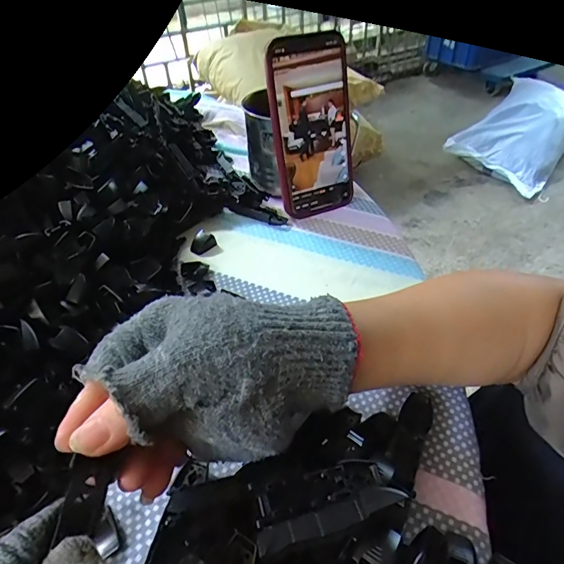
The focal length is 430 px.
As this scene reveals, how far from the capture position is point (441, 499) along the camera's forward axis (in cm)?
24.4

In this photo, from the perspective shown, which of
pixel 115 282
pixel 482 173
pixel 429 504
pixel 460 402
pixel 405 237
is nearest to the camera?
pixel 429 504

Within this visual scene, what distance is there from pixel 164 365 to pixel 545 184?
217.5 centimetres

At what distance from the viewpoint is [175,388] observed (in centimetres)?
17.8

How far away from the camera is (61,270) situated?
315mm

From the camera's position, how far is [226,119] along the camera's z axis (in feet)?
2.01

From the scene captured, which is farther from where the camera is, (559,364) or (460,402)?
(460,402)

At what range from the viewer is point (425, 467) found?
0.840ft

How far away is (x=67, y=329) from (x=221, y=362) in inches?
6.39

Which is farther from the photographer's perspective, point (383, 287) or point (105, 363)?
point (383, 287)

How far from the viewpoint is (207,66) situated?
191.8 centimetres

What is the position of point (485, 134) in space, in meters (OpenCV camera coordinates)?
(0.964, -0.696, 2.049)

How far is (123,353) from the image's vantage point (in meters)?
0.20

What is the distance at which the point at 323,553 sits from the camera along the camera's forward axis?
19.6 centimetres

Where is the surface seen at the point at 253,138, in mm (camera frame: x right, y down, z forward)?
(-30, -150, 454)

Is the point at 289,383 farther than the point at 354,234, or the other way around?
the point at 354,234

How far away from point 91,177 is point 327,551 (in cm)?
33.9

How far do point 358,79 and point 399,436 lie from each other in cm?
177.4

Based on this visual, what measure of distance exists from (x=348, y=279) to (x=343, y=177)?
0.398ft

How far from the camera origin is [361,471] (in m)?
0.22

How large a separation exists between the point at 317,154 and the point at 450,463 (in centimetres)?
29.1

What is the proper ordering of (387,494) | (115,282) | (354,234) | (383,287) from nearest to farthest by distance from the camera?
(387,494)
(115,282)
(383,287)
(354,234)

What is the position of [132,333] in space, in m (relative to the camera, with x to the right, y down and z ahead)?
(-0.071, 0.024, 0.205)
